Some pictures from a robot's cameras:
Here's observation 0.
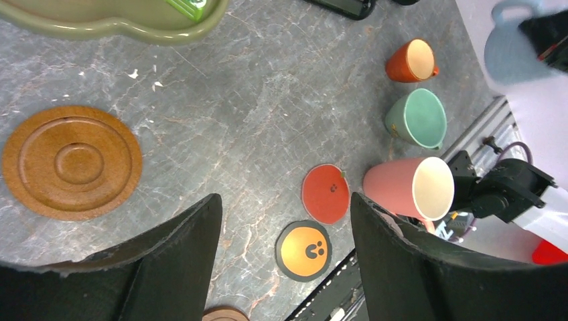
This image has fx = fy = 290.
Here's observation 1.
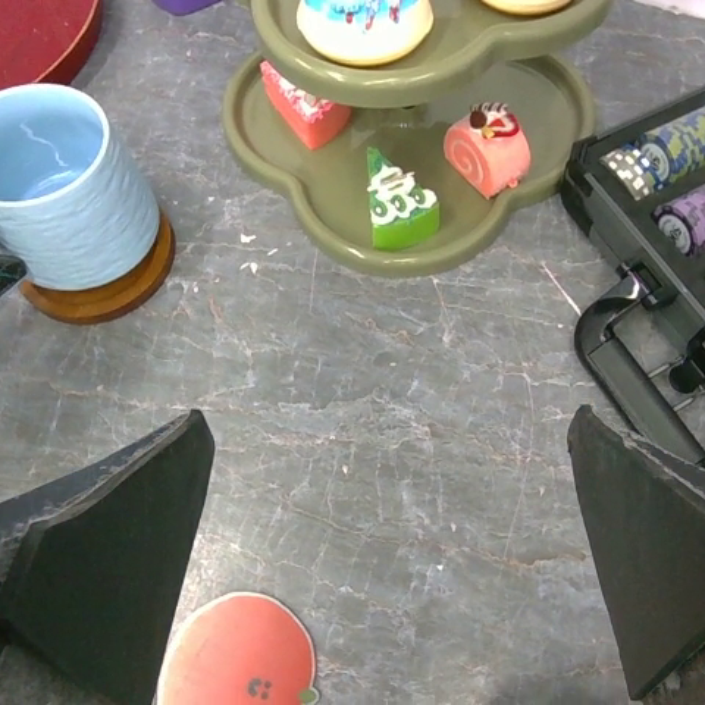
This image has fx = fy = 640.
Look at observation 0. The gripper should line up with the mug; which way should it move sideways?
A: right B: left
A
